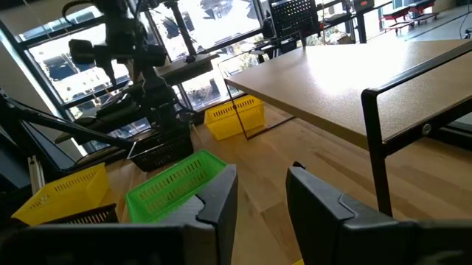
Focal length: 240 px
Compared with the jaws, is the green basket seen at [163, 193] on the left or the right?
left
camera image wise should i go up or down to be aiming at the green basket
down
